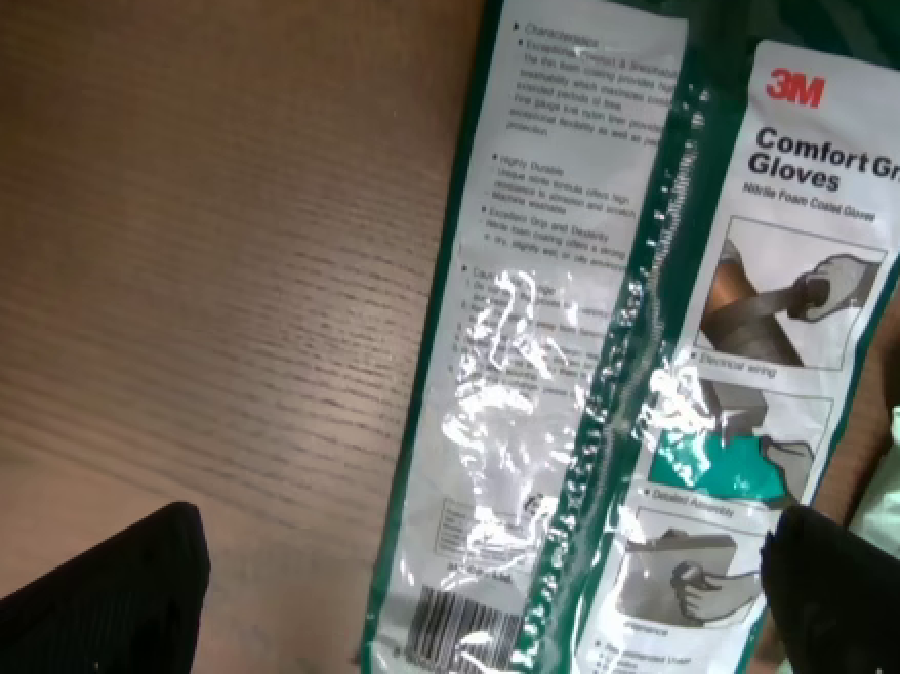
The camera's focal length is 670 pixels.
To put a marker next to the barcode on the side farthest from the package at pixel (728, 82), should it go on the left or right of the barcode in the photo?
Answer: left
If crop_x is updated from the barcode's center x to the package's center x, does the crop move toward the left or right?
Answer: right
